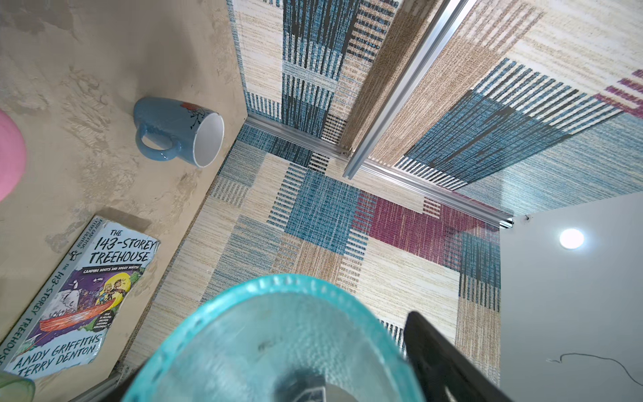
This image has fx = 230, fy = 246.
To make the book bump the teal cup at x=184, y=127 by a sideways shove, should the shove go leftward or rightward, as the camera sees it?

rightward

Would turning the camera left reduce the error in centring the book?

yes

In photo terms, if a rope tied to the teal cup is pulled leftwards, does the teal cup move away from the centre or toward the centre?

away from the centre

